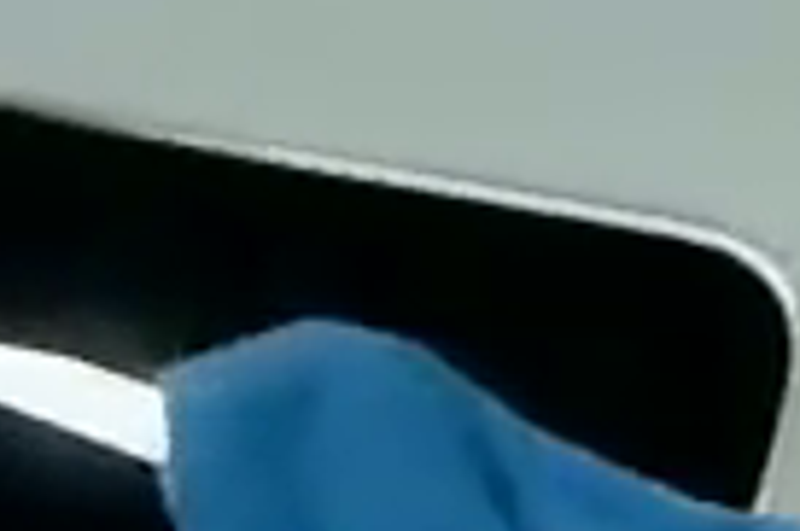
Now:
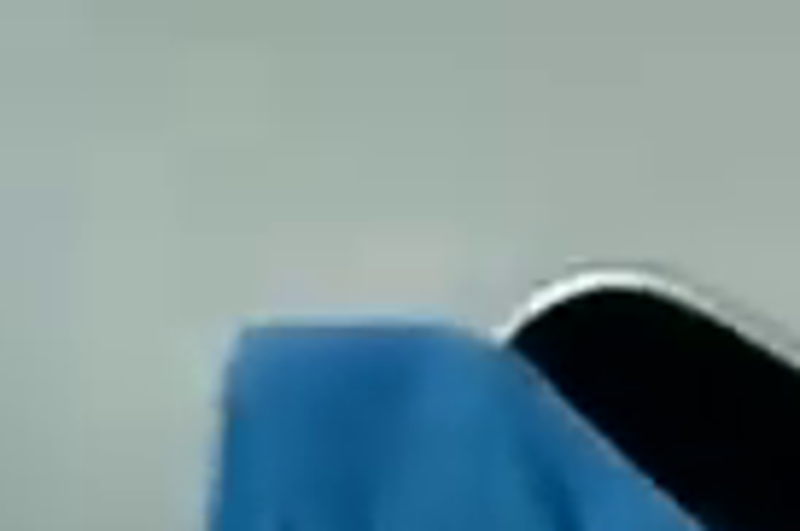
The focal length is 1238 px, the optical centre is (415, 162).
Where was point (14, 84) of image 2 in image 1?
out of view
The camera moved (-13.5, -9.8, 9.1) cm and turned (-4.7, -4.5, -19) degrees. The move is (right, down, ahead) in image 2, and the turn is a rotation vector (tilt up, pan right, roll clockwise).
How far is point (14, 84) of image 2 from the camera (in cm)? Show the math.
Match in image 1: out of view, so can't triangulate
Depth ≈ 20.5 cm
